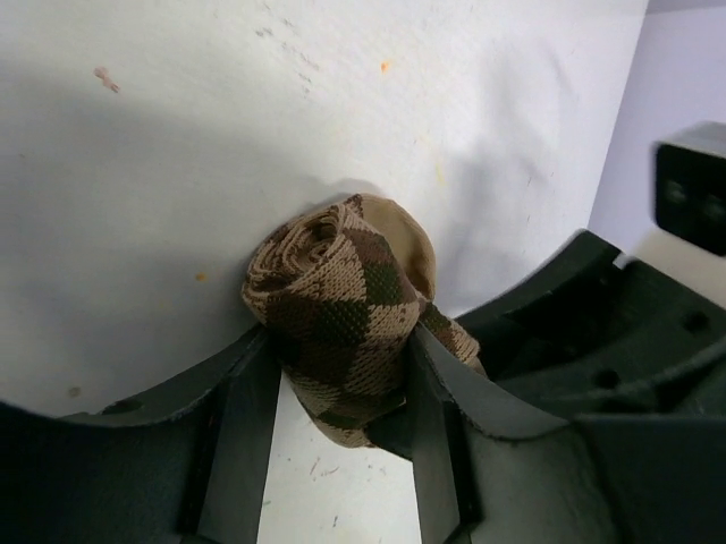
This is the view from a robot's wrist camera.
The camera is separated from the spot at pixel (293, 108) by fourteen centimetres.
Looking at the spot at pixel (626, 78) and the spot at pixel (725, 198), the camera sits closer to the spot at pixel (725, 198).
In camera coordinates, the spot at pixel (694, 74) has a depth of fifty-six centimetres.
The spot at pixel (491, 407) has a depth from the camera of eight centimetres.
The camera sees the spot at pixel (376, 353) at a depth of twelve centimetres.
